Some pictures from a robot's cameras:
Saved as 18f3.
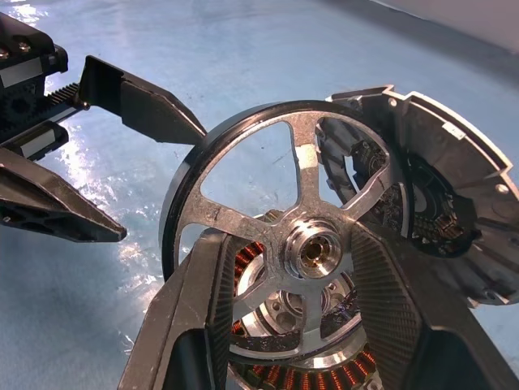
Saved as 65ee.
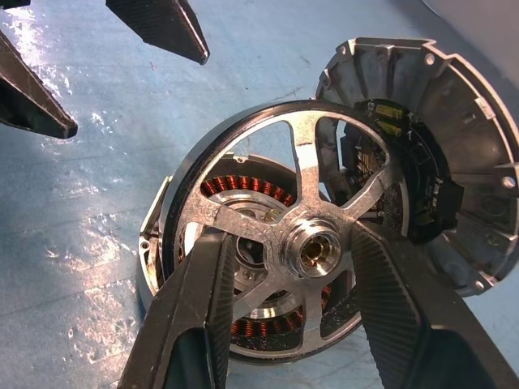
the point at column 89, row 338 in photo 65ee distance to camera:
5.0 inches
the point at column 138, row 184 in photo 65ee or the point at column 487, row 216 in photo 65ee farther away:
the point at column 138, row 184 in photo 65ee
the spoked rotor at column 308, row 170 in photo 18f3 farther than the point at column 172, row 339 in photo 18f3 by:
1.3 inches
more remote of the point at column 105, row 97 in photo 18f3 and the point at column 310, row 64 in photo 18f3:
the point at column 310, row 64 in photo 18f3
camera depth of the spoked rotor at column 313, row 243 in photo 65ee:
3.8 inches
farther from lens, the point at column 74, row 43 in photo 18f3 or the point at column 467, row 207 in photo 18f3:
the point at column 74, row 43 in photo 18f3
